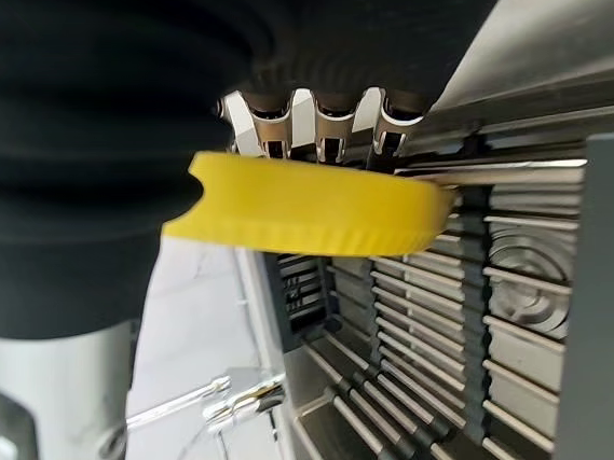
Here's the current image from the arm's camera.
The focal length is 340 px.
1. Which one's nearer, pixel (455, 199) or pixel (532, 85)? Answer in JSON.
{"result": "pixel (532, 85)"}
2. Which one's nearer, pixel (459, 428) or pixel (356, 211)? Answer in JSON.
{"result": "pixel (356, 211)"}
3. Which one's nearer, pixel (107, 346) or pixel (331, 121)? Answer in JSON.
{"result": "pixel (107, 346)"}
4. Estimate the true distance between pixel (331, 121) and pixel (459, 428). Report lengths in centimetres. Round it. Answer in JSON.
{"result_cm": 21}
